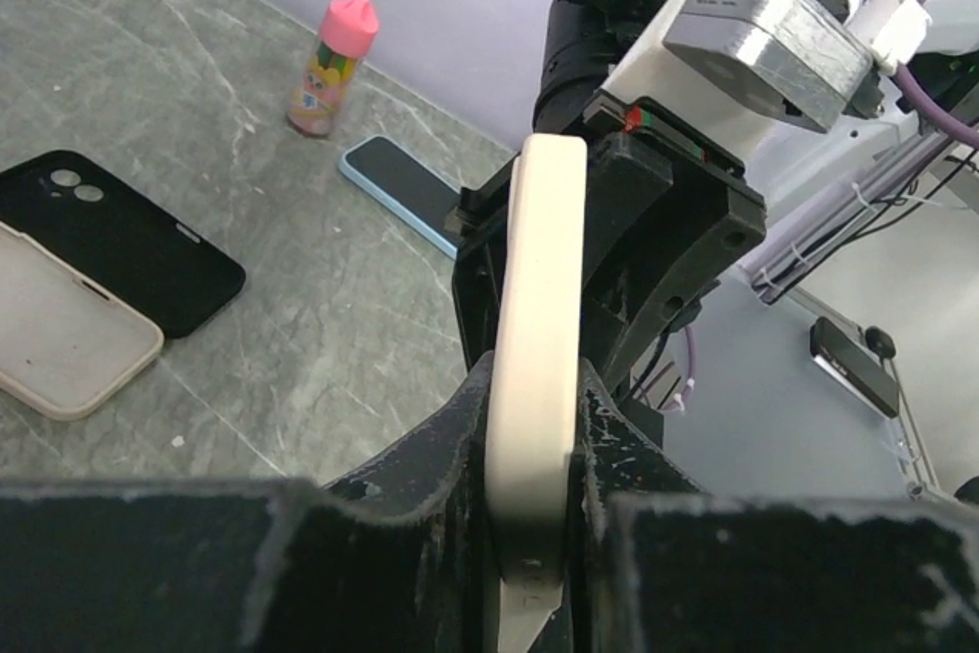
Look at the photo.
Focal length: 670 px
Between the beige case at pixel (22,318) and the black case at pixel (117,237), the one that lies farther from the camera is the black case.
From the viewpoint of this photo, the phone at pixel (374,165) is 0.615m away.
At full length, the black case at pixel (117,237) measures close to 0.156m.
